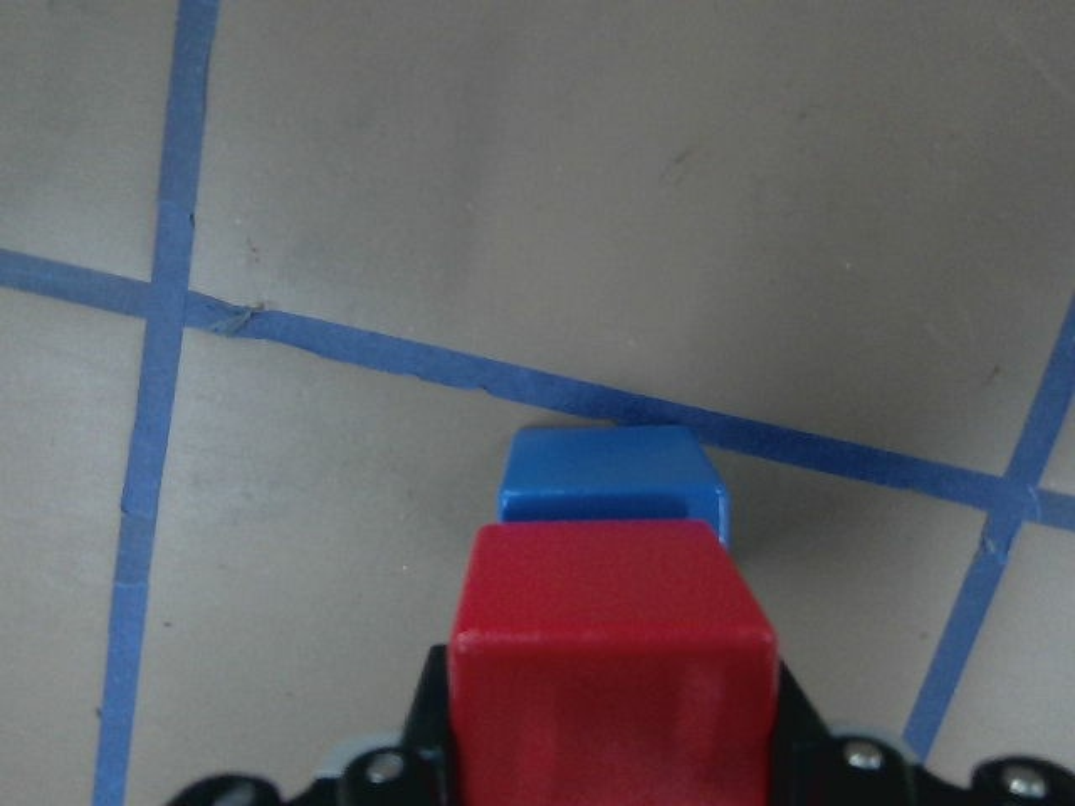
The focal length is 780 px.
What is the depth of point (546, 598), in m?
0.128
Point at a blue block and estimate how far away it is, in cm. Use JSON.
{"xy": [613, 479], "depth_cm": 17.1}
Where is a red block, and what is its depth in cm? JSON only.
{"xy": [613, 655], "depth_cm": 11.8}
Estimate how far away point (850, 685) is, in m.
0.229
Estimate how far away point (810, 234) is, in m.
0.200
